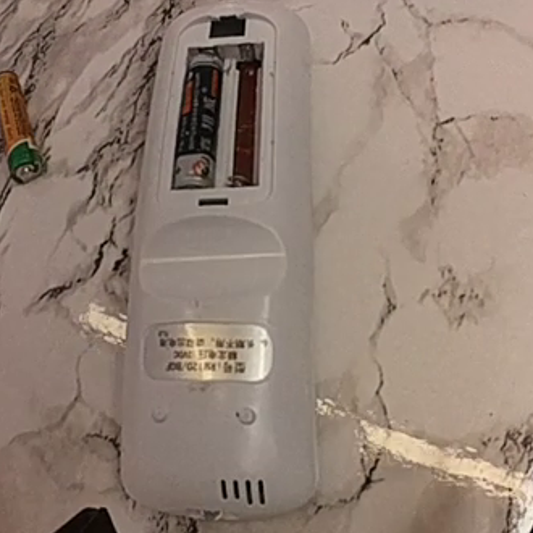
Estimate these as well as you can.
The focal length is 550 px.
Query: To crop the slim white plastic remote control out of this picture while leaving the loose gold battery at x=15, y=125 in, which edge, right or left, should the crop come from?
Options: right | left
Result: right
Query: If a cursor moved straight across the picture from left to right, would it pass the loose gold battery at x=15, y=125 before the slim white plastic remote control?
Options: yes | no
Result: yes
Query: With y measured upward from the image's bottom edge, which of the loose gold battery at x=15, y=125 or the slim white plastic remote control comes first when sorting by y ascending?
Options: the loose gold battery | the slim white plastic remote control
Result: the slim white plastic remote control
